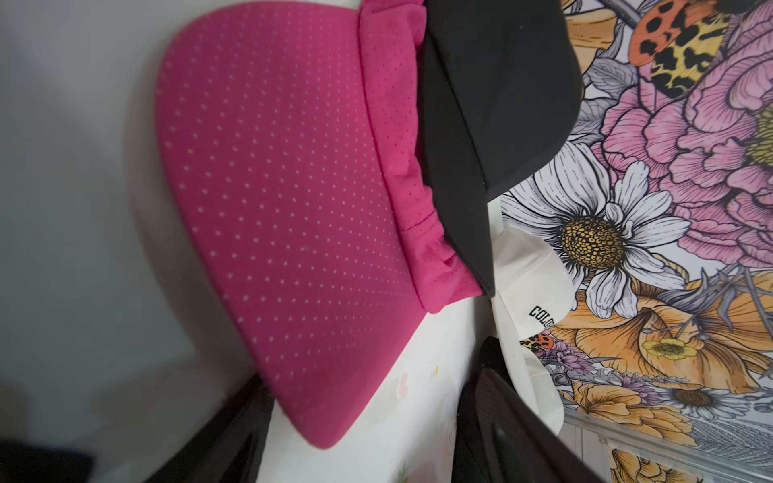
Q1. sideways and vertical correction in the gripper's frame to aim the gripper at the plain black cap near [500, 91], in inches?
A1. right: 3.1, up: 3.4

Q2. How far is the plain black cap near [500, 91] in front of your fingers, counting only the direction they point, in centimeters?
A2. 13.5

